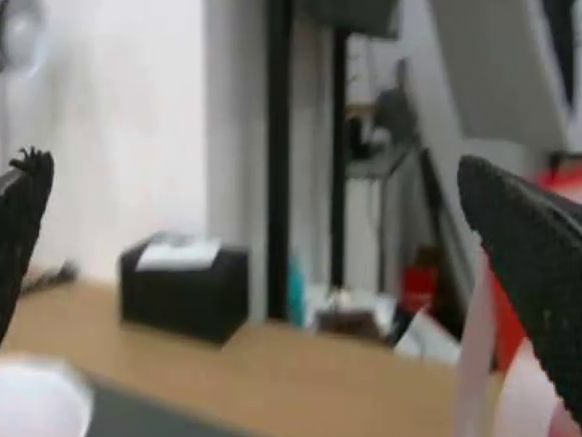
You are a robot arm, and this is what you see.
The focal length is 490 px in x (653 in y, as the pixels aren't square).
Of the point at 200,308 and the point at 282,192, the camera is closer to the point at 200,308.
The estimated depth of the point at 316,73 from the camera is 133 centimeters.
Between the point at 424,227 and the point at 316,73, the distance is 191 centimeters.
The offset in depth of the point at 351,222 relative to the point at 320,399 is 121 centimeters.
The camera's distance to the point at 564,73 comes out to 154 centimeters.
The point at 424,227 lies at roughly 307 centimeters from the camera.
